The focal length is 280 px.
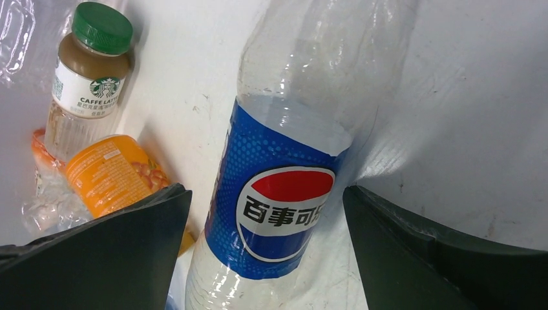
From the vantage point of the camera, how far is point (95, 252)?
0.070 m

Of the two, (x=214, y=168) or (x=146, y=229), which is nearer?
(x=146, y=229)

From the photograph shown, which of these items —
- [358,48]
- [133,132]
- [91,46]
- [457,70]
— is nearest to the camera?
[457,70]

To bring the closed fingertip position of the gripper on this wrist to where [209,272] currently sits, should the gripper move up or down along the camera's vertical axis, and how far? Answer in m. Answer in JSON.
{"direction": "down", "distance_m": 0.043}

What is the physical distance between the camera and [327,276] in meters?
0.172

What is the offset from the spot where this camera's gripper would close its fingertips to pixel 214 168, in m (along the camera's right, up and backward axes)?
(-0.041, 0.007, -0.067)

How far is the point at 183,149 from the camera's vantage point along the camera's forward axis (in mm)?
236

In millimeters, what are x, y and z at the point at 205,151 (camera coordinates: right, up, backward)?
(-51, 2, -218)

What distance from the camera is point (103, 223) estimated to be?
8.7 cm

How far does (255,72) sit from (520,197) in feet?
0.469

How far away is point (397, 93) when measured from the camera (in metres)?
0.128

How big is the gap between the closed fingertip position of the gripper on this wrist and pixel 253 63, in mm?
79

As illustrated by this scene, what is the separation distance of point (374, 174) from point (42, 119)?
14.13 inches

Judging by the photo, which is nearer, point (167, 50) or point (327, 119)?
point (327, 119)

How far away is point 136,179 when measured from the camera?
228 millimetres

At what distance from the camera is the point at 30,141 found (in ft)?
1.058

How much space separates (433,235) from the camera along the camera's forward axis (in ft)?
0.262

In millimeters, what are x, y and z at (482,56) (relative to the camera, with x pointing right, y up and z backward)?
(81, 38, -107)

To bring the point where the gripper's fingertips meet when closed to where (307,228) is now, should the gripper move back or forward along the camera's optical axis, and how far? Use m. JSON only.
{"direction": "back", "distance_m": 0.019}

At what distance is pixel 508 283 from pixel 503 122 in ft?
0.268

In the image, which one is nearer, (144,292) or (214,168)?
(144,292)

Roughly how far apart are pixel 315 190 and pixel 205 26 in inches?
5.59

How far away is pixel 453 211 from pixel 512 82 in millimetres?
57

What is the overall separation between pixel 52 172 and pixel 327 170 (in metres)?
0.357

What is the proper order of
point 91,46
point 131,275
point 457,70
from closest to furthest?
point 131,275, point 457,70, point 91,46

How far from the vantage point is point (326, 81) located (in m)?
0.147

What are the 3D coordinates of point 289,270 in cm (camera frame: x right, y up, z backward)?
(0.9, -5.8, -14.1)
